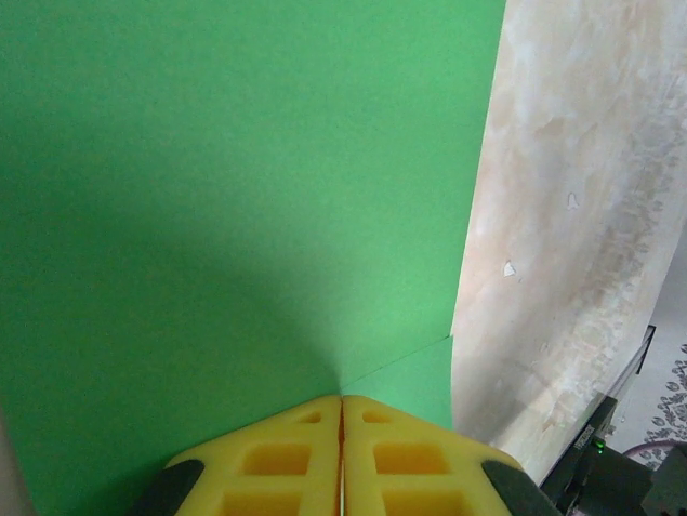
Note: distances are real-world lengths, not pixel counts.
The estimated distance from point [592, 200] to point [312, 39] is 174 millimetres.
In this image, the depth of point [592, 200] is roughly 192 millimetres.
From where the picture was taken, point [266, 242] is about 68 millimetres away.
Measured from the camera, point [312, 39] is 63 millimetres away.
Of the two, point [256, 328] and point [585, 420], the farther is point [585, 420].
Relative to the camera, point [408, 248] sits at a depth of 97 millimetres.
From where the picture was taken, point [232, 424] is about 74 millimetres away.
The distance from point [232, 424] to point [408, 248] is 52 millimetres.
